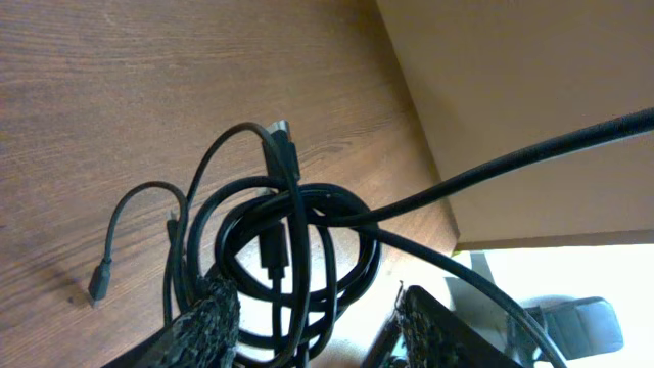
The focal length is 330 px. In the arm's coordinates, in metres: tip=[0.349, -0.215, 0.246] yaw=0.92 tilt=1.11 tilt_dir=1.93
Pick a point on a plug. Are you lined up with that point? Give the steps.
Plug: at (98, 285)
Spot straight below the gripper: (84, 313)
Offset right in the image ≈ 0.005 m
Offset up in the image ≈ 0.021 m
Image right, in the arm's axes = (cos(yaw), sin(yaw)) = (cos(0.92), sin(0.92)) = (0.606, 0.796)
Image up, in the arm's axes = (-sin(yaw), cos(yaw)) = (-0.796, 0.606)
Move = offset right × image right + offset up × image up = 0.005 × (0.606, 0.796) + 0.021 × (-0.796, 0.606) = (-0.014, 0.017) m
Target = tip + move = (0.349, -0.215) + (-0.014, 0.017) = (0.335, -0.198) m
Distance to move = √((-0.014)² + 0.017²) = 0.022 m
Lined up (within 0.02 m)? 0.022 ≥ 0.02, so no
